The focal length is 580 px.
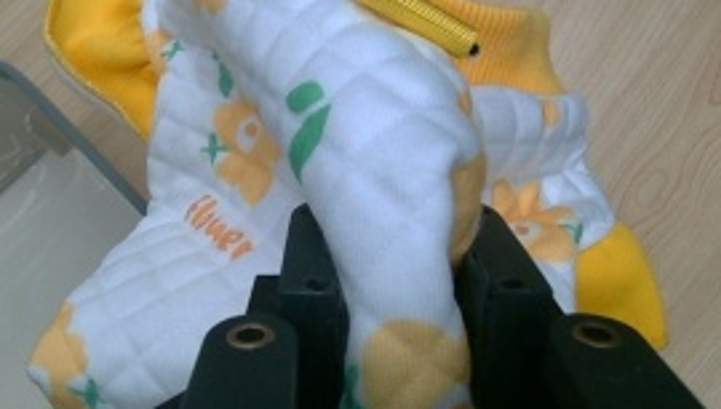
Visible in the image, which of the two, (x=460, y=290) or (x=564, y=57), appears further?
(x=564, y=57)

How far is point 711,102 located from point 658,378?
0.333 metres

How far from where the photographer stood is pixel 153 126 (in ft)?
0.519

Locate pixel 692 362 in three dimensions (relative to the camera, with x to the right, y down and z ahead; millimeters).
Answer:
(169, 80, 301)

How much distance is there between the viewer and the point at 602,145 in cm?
33.7

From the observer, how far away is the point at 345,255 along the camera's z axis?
81 mm

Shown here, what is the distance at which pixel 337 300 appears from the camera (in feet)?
0.252

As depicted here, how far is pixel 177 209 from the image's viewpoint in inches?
5.47

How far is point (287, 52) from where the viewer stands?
8.4 cm

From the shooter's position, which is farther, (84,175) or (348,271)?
(84,175)

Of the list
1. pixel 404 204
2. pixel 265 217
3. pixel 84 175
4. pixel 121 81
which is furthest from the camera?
pixel 84 175

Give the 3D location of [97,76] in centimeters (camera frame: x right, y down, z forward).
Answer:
(-8.0, -3.9, 17.3)

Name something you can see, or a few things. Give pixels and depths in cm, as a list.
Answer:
- white-and-yellow quilted garment [353, 159]: 7.9 cm

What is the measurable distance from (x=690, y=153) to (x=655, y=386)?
0.314 m

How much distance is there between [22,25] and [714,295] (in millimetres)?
454

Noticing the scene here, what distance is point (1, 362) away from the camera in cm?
31.3

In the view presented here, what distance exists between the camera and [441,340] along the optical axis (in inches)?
3.08

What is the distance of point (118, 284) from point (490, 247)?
75 millimetres
